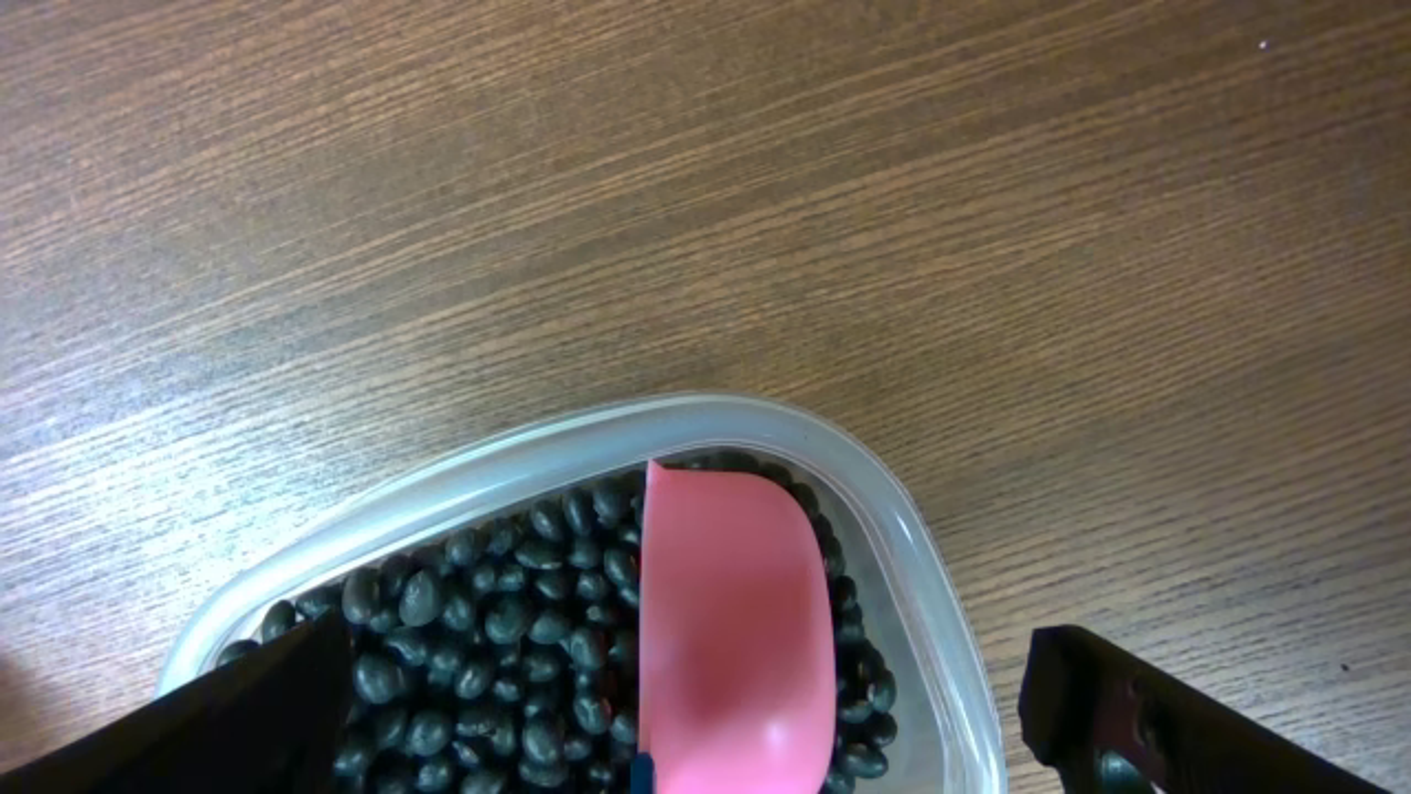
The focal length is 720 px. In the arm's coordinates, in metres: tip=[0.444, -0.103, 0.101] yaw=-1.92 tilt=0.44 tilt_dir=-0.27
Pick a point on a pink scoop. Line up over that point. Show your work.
Pink scoop: at (722, 572)
Going straight down, the gripper lands at: (705, 593)
Offset right in the image ≈ 0.003 m
Offset up in the image ≈ 0.003 m
Image right, in the arm's axes = (cos(yaw), sin(yaw)) = (cos(-1.92), sin(-1.92)) = (-0.342, -0.940)
Image up, in the arm's axes = (-sin(yaw), cos(yaw)) = (0.940, -0.342)
Move = offset right * image right + offset up * image up = 0.003 * (-0.342, -0.940) + 0.003 * (0.940, -0.342) = (0.002, -0.004) m
New position = tip + move = (0.444, -0.103) + (0.002, -0.004) = (0.446, -0.107) m
Length of the move = sqrt(0.002^2 + (-0.004)^2) = 0.004 m
Already lined up (within 0.02 m)? 0.004 < 0.02, so yes
